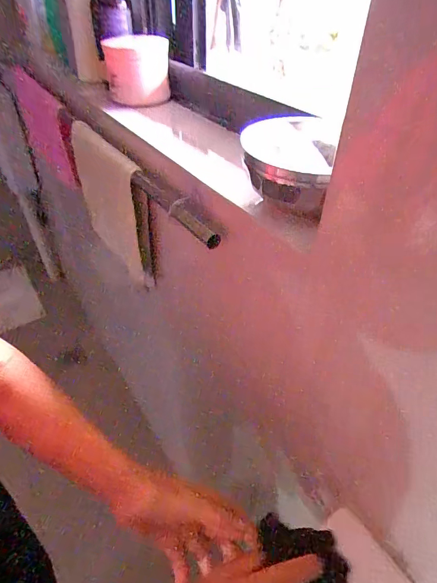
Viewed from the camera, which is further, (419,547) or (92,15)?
(92,15)

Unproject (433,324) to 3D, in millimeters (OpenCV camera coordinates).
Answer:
(206, 32, 364)

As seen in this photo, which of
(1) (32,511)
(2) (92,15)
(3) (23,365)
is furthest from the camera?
(2) (92,15)

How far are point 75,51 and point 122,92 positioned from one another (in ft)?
0.46

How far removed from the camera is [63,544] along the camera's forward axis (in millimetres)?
345

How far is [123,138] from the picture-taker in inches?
22.04

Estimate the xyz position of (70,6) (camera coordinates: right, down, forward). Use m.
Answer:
(-0.245, -0.473, 0.631)

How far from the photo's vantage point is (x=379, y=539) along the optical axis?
14.66 inches

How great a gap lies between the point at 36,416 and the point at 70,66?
617 mm

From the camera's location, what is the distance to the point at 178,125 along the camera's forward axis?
581 mm

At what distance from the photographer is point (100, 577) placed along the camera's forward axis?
0.34 metres

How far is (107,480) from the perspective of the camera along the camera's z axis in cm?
37.4

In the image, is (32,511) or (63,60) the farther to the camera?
(63,60)

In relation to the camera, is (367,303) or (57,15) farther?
(57,15)

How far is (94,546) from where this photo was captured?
349 millimetres

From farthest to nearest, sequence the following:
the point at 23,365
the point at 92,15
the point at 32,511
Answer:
the point at 92,15 > the point at 23,365 > the point at 32,511

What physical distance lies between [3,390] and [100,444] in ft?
0.35

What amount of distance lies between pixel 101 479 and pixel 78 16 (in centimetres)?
70.6

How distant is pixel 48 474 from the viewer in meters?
0.37

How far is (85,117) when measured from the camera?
0.61 metres

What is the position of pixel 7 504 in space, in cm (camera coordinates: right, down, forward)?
(-19.2, 19.4, 34.7)

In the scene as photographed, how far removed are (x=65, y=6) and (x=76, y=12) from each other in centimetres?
2.1

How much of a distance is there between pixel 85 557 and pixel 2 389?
0.17 meters
